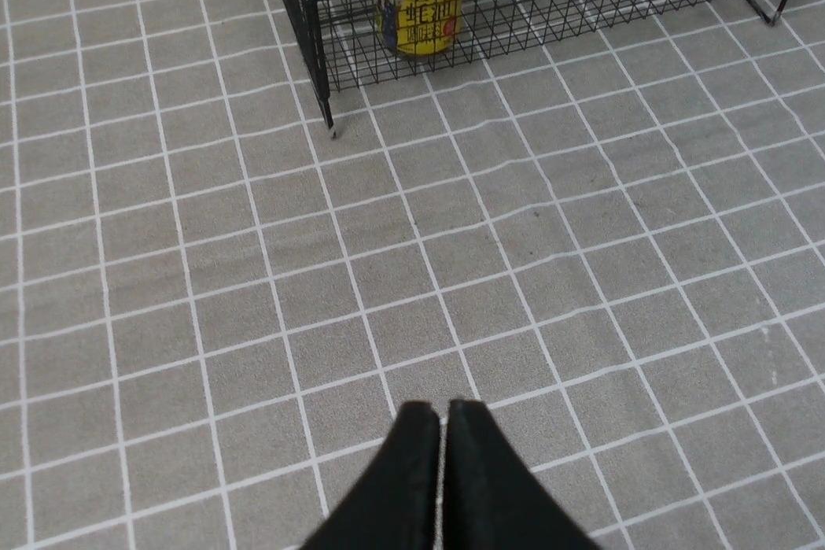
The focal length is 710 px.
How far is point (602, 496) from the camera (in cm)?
37.4
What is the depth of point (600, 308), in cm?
43.1
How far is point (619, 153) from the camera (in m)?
0.493
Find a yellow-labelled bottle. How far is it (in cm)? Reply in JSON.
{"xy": [421, 18], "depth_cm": 44.7}
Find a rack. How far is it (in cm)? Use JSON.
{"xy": [314, 54], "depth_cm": 42.9}
